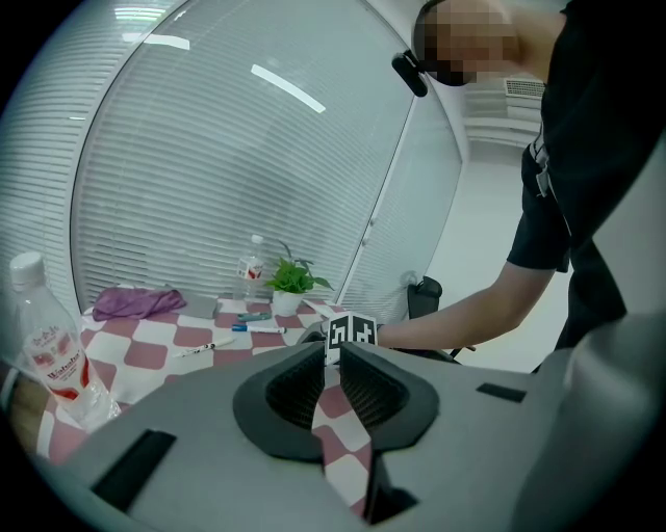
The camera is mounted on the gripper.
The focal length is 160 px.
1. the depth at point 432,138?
843 mm
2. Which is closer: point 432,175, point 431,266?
Point 432,175
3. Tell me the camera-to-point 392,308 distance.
1346 mm
